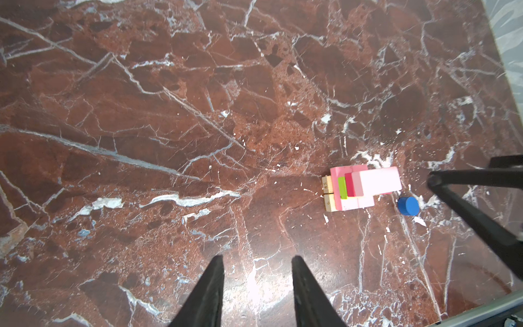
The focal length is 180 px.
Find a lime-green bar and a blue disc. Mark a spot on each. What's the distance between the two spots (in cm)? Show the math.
Lime-green bar: at (342, 184), depth ≈ 26.2 cm
Blue disc: at (407, 203), depth ≈ 31.3 cm
Difference across the image ≈ 14.0 cm
Depth difference = 31.3 - 26.2 = 5.1 cm
Total distance = √(difference across the image² + depth difference²) = √(14.0² + 5.1²) = 14.9 cm
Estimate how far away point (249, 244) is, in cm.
25.6
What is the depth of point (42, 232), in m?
0.205
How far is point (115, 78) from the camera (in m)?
0.251
